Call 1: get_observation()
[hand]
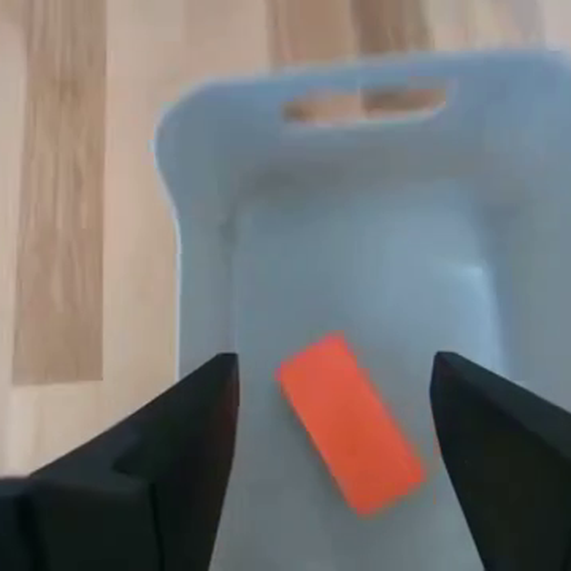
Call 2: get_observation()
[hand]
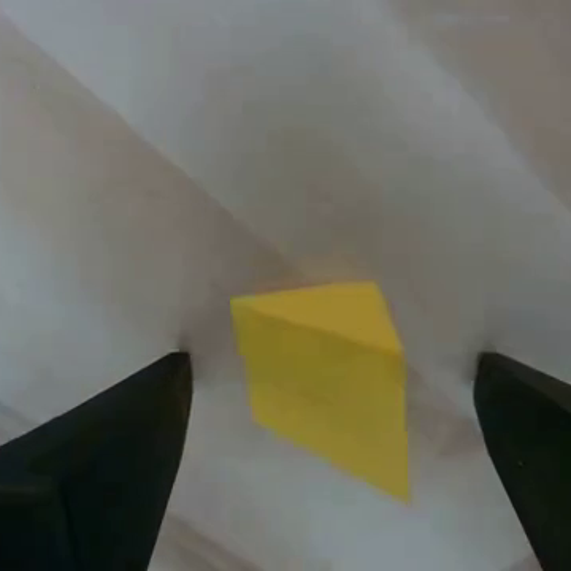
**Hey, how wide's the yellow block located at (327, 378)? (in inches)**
The yellow block located at (327, 378) is approximately 1.3 inches in width.

